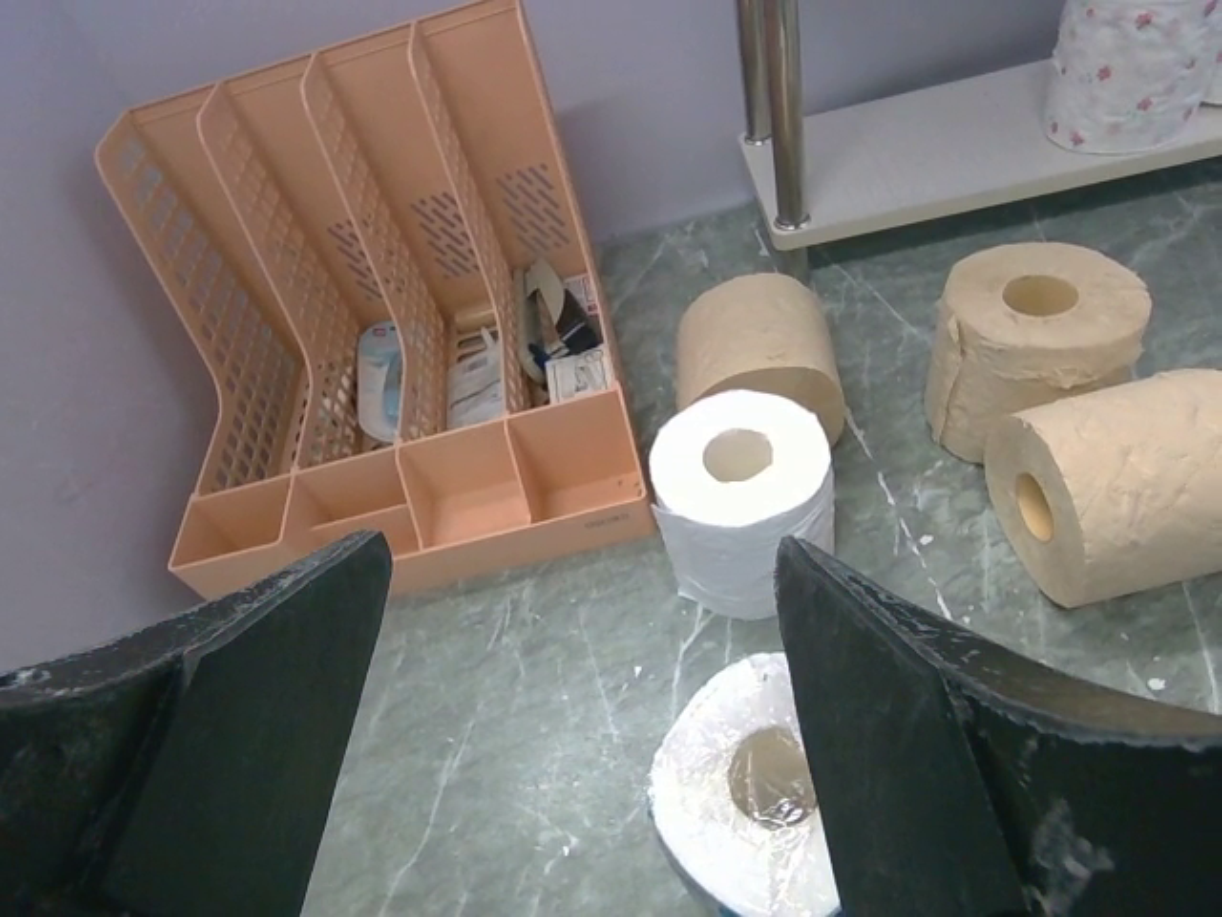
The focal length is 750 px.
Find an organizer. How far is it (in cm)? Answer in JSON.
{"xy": [319, 195], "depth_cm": 65.0}
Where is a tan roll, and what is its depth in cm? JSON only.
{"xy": [1041, 319], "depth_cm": 44.4}
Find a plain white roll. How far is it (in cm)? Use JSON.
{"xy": [718, 763], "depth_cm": 31.7}
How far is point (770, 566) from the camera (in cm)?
43.3
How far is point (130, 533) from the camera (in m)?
0.530
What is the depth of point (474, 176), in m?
0.654
